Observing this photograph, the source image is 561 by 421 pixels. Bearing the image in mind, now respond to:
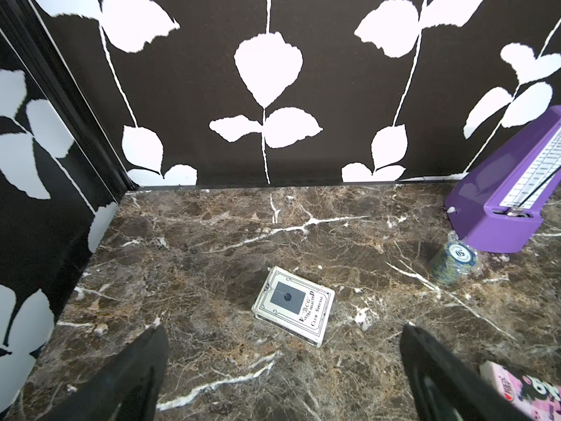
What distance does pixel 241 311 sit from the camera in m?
0.322

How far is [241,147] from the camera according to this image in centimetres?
45.1

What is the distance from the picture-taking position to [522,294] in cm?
33.4

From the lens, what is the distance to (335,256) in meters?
0.375

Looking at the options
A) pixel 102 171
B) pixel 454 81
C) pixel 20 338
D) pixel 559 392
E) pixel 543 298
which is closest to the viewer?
pixel 559 392

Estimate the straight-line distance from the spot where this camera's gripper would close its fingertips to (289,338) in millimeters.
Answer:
229

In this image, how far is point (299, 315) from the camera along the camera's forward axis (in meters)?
0.299

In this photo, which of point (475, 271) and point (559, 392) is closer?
point (559, 392)

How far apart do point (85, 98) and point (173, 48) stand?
0.574 feet

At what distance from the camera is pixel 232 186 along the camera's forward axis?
0.480 meters

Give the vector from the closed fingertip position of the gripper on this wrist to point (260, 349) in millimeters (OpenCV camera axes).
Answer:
(-26, 110, 196)

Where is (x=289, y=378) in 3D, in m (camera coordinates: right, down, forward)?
(0.011, 0.178, 0.274)

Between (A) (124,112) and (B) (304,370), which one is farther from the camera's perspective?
(A) (124,112)

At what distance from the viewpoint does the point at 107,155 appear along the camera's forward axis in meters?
0.438

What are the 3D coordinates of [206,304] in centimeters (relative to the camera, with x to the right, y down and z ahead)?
(-10.1, 11.9, 32.8)

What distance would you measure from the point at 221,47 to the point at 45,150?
0.293 m

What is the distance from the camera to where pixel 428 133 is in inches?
17.54

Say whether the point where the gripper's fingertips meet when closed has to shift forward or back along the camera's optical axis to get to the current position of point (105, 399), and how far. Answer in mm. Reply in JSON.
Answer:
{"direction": "back", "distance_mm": 30}

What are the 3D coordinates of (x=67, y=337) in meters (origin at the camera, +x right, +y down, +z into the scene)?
(-0.264, 0.147, 0.303)

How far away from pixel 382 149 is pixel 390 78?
13.0 centimetres

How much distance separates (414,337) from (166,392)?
289 mm

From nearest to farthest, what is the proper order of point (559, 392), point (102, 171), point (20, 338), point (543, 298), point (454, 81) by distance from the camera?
point (559, 392) → point (20, 338) → point (543, 298) → point (454, 81) → point (102, 171)

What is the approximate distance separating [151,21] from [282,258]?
358mm

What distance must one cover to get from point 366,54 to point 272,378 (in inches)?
16.92

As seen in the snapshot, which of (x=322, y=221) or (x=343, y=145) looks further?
(x=343, y=145)

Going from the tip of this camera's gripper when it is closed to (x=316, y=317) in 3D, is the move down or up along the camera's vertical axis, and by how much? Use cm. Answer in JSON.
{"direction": "down", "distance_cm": 7.7}

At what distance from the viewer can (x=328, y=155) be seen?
1.550ft
